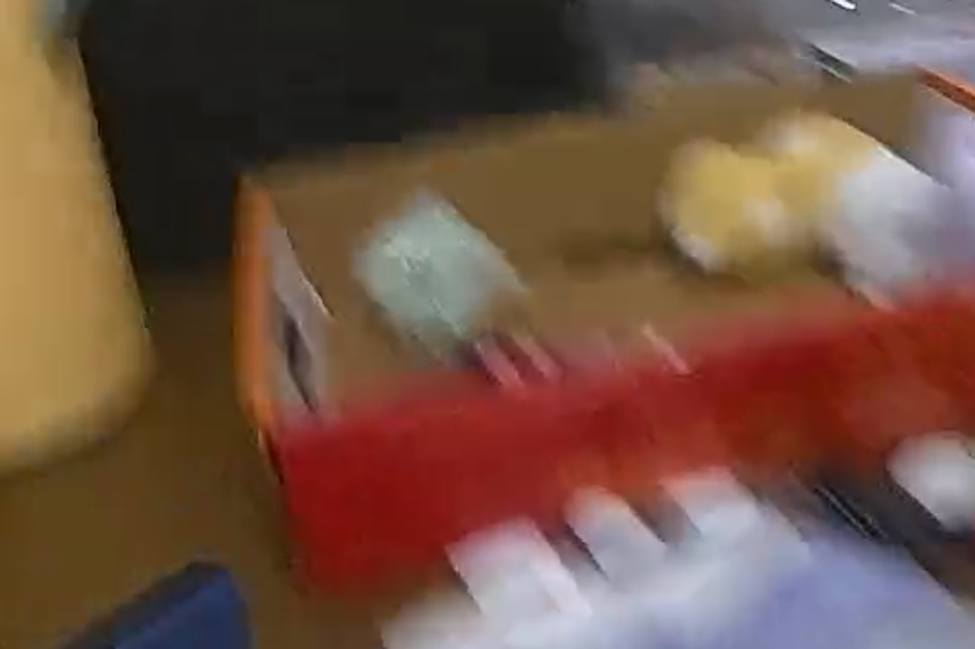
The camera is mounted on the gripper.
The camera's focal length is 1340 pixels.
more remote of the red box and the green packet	green packet
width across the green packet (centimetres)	6.2
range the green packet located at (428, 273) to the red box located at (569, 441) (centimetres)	16.9
